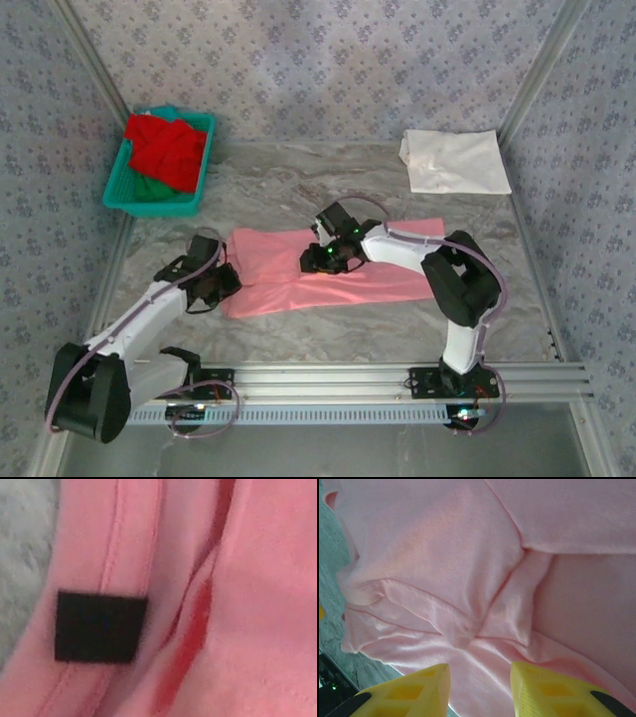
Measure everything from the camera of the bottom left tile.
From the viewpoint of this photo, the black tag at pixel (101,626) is 12.0 centimetres away.
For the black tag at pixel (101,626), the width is 2.0 centimetres.
